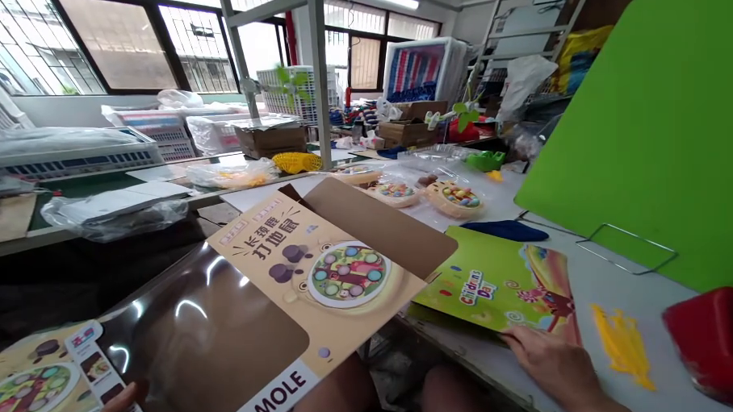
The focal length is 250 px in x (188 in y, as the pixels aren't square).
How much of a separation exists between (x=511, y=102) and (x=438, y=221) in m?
2.029

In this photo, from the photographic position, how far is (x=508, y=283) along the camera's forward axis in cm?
51.6

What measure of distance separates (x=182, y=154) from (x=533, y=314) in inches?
168.76

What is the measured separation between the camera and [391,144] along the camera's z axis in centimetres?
163.2

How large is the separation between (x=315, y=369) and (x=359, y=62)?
6294mm

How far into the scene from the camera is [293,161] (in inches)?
45.44

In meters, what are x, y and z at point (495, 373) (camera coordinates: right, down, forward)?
(0.184, 0.317, 0.329)

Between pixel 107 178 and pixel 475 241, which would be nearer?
pixel 475 241

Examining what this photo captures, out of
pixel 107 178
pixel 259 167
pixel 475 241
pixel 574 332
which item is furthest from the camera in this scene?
pixel 107 178

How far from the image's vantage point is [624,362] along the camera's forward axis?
36.2cm

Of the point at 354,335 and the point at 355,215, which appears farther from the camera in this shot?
the point at 355,215

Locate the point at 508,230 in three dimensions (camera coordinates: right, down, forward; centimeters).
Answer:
(37.0, 8.8, 68.2)

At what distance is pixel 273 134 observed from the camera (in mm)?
1341

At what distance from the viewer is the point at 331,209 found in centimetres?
41.3

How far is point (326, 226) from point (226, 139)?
7.183ft

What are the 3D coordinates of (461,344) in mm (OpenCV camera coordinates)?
(152, 293, 373)

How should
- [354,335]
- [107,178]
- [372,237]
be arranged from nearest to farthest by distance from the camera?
[354,335] < [372,237] < [107,178]

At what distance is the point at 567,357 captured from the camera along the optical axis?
0.283 metres

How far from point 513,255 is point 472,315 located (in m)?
0.267

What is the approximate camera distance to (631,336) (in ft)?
1.357

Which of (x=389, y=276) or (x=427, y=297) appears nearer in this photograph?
(x=389, y=276)

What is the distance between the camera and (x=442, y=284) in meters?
0.496

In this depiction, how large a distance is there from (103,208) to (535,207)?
1309 mm
